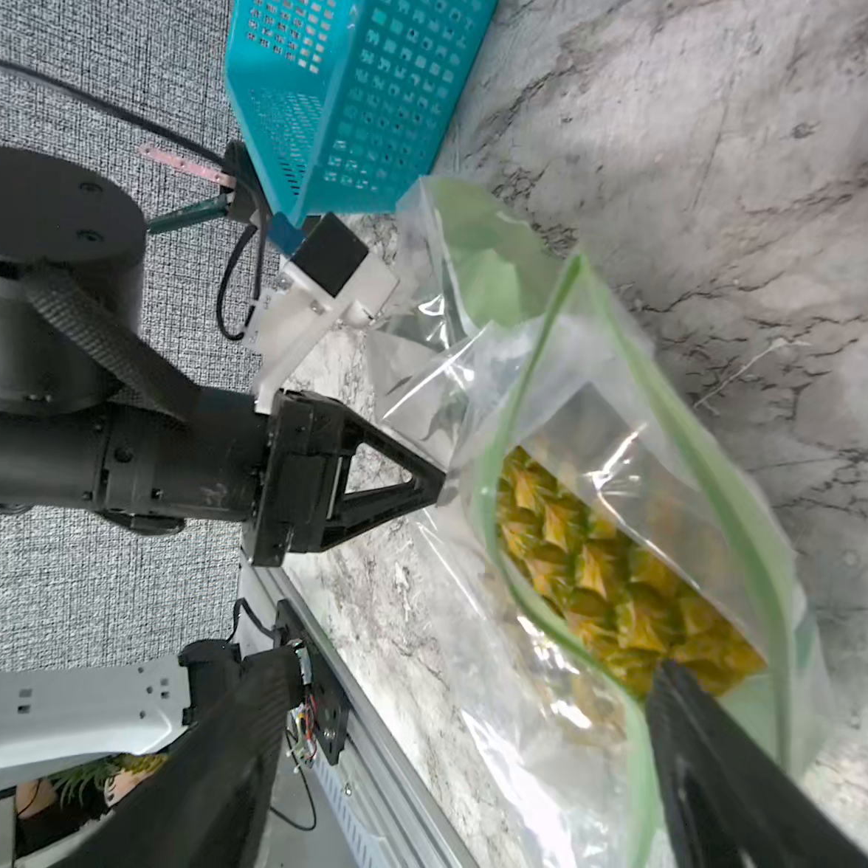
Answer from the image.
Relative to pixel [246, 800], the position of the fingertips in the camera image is higher.
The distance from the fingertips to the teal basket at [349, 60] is 33.6 cm.
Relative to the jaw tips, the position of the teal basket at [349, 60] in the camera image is higher.
